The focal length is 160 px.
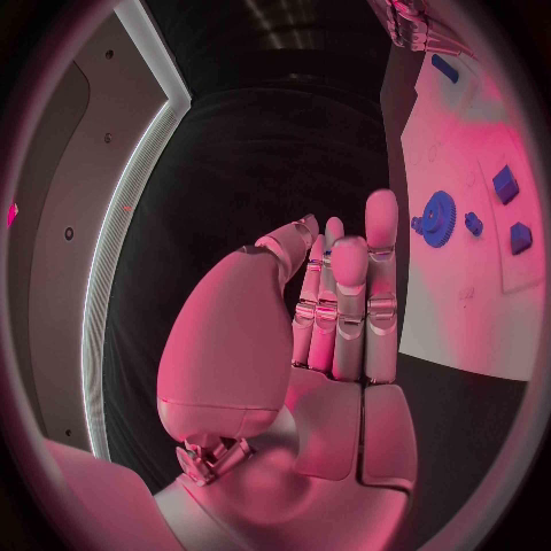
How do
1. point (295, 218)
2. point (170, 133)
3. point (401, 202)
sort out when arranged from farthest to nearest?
point (170, 133) > point (295, 218) > point (401, 202)

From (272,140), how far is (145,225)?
3.124 feet

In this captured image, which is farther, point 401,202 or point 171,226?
point 171,226

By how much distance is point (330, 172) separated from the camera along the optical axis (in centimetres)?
60.7

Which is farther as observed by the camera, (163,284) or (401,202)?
(163,284)

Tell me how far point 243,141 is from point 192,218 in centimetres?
44.1

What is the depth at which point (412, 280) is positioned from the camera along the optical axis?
0.651ft

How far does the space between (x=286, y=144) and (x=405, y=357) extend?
0.815 metres

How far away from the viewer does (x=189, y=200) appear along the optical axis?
0.752 m

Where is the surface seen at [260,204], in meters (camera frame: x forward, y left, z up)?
(0.648, 0.076, 0.250)

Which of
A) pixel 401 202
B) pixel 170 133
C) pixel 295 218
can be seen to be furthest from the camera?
pixel 170 133

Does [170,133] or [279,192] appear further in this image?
[170,133]

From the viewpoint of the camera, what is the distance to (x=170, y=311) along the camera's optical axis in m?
0.672

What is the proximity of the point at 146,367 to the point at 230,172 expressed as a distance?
0.995 m

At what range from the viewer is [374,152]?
1.878ft

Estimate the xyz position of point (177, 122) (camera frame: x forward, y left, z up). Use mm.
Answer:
(951, 888, 1099)

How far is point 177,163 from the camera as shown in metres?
0.857

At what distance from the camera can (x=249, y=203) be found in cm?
66.0

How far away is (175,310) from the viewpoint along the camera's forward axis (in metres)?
0.668

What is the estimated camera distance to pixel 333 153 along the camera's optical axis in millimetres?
616

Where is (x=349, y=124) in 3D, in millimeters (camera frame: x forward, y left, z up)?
(617, -377, 639)

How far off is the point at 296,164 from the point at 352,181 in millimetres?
260

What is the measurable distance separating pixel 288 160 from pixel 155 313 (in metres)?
0.939
